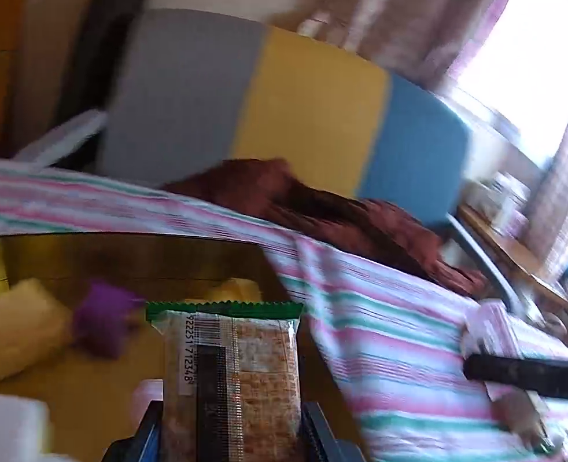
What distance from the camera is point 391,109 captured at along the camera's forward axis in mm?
1043

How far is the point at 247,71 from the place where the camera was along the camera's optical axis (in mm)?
946

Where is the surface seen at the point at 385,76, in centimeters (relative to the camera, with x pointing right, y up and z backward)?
(32.6, 49.9, -102.1)

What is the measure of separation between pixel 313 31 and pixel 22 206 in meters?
1.09

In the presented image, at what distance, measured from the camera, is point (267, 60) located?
948mm

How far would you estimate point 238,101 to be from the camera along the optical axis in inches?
37.88

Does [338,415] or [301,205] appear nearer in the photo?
[338,415]

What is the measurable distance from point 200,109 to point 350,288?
2.353 ft

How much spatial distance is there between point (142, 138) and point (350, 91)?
2.033 ft

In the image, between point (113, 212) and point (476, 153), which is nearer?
point (113, 212)

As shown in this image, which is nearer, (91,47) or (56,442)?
(56,442)

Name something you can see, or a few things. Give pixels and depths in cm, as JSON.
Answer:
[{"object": "green-edged cracker packet", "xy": [232, 421], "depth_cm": 9.3}, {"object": "yellow sponge", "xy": [18, 328], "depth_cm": 20.1}, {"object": "gold tray", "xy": [125, 253], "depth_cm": 31.7}]

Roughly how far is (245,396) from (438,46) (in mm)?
1321

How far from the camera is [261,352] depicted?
113 millimetres

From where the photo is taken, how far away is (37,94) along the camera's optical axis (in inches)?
42.09

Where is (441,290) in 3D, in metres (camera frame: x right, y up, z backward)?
(0.290, -0.094, -0.602)

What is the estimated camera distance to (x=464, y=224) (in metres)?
1.38

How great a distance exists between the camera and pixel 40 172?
472mm
